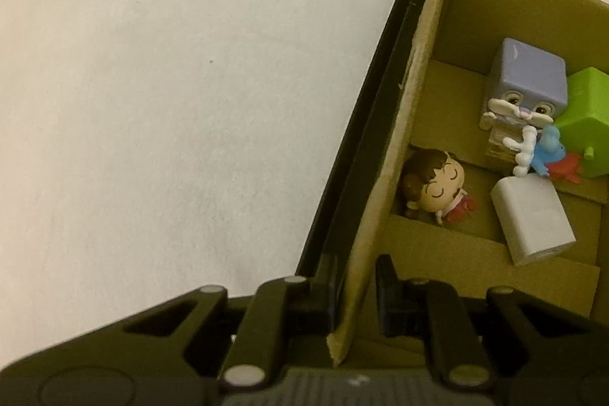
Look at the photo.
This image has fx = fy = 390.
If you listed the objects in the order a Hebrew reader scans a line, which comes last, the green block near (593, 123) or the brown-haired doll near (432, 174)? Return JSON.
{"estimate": "the brown-haired doll"}
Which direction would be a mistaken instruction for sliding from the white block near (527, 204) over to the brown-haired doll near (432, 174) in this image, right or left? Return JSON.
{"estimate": "right"}
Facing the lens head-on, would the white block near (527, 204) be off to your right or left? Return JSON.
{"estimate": "left"}
